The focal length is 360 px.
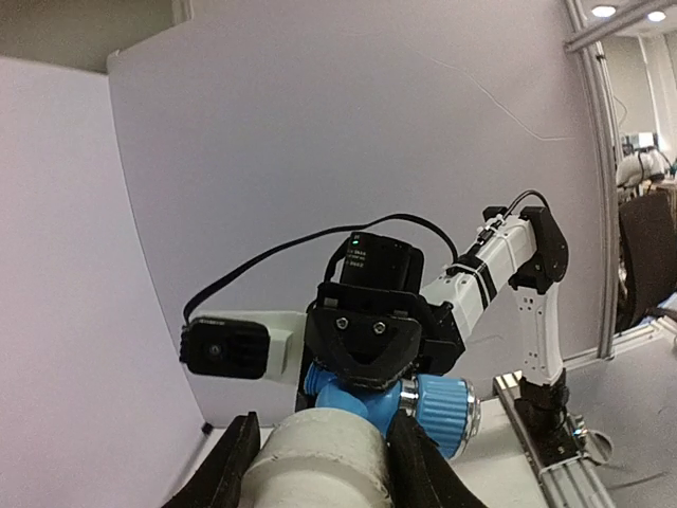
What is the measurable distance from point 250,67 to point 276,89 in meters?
0.08

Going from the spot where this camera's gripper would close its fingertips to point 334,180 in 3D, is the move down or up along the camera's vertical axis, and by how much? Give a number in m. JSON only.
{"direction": "up", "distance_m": 0.182}

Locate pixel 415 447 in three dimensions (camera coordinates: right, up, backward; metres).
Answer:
(0.022, -0.051, -0.081)

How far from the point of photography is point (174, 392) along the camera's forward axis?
777 mm

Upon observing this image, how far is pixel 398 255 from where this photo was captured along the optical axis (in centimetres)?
29.4

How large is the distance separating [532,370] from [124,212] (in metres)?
0.88

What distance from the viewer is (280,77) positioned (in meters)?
0.65

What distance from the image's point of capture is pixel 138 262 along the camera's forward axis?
74.9 cm

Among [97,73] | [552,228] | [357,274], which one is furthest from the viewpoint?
[97,73]

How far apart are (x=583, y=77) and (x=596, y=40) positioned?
114 mm

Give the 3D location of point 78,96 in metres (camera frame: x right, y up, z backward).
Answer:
(-0.523, 0.314, -0.580)

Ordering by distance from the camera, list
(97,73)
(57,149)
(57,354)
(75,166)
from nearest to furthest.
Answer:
(57,354) → (57,149) → (75,166) → (97,73)

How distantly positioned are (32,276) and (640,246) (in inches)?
69.08

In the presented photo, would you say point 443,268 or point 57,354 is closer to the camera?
point 57,354

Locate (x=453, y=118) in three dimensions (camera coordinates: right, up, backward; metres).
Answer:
(0.237, 0.249, -0.635)

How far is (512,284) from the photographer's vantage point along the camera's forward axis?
496mm

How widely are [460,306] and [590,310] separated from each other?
60.4cm

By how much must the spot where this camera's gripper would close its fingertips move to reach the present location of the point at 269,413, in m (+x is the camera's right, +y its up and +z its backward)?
(-0.150, -0.358, -0.726)

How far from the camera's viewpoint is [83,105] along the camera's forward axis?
595 mm

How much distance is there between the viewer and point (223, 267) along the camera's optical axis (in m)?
0.76

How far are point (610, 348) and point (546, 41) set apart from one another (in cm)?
73.1

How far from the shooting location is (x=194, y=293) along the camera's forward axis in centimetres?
78.4

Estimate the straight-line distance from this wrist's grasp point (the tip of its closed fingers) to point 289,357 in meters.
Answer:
0.13

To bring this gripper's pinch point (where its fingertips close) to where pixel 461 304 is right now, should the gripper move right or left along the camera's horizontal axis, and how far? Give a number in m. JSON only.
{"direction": "right", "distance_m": 0.130}

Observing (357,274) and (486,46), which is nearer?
(357,274)

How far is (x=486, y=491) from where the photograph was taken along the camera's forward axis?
48.2 centimetres

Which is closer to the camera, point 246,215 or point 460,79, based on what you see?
point 460,79
